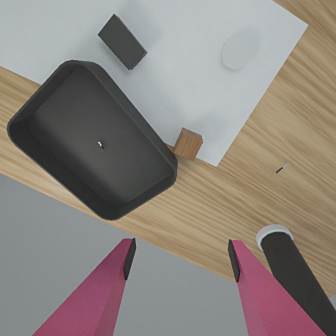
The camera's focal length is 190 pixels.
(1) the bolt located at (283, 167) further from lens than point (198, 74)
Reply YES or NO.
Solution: YES
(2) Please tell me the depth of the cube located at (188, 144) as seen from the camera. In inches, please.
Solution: 14.2 inches
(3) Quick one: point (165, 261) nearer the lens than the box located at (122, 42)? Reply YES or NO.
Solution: NO
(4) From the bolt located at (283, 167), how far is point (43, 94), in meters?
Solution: 0.497 meters
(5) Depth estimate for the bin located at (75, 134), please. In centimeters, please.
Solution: 41.9 centimeters
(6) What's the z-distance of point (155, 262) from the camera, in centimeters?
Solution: 160.7 centimeters
